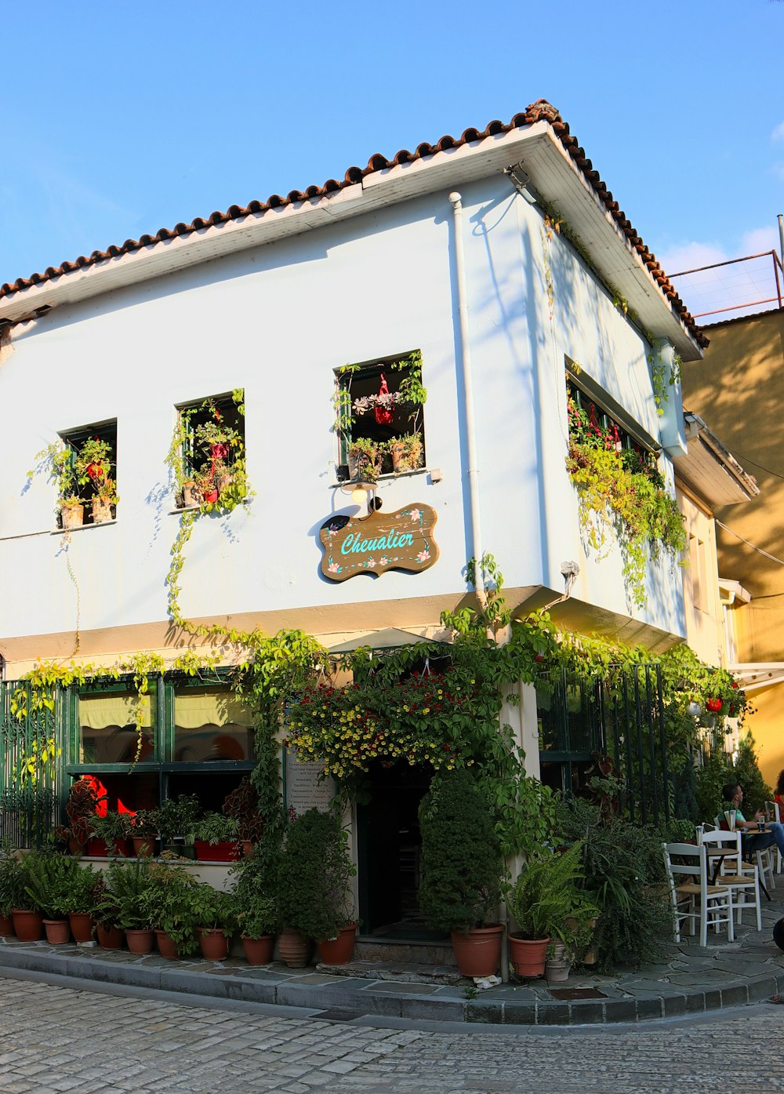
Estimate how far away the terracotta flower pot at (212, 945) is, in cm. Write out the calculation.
Edges: (214, 928), (214, 961)
Physical size ≈ 30.2 cm
Size in pixels = 961 - 928 = 33 px
Focal length ≈ 1040 px
Distance = focal length · physical size / size in pixels = 1040 · 30.2 / 33 = 951.8 cm
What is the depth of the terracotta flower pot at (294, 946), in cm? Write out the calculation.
Edges: (292, 929), (292, 968)
Physical size ≈ 34.8 cm
Size in pixels = 968 - 929 = 39 px
Distance = focal length · physical size / size in pixels = 1040 · 34.8 / 39 = 928.0 cm
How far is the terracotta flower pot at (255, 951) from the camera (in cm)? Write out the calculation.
Edges: (242, 946), (274, 946)
Physical size ≈ 29.2 cm
Size in pixels = 274 - 242 = 32 px
Distance = focal length · physical size / size in pixels = 1040 · 29.2 / 32 = 949.0 cm
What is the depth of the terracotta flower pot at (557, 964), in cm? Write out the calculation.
Edges: (560, 941), (556, 982)
Physical size ≈ 34.1 cm
Size in pixels = √((560 - 556)² + (982 - 941)²) = 41 px
Distance = focal length · physical size / size in pixels = 1040 · 34.1 / 41 = 865.0 cm
